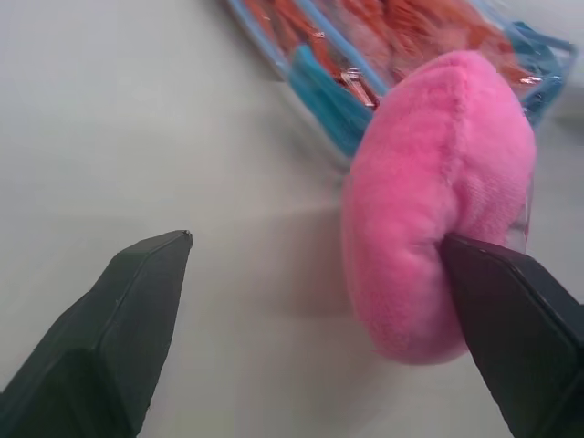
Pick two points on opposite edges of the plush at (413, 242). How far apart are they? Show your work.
Physical size ≈ 8.1 cm
Opposite edges: (372, 339), (491, 65)
Apparent size = √((491 - 372)² + (339 - 65)²) = 299 px
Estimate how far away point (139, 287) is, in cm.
6.9
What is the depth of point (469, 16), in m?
0.181
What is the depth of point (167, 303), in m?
0.083
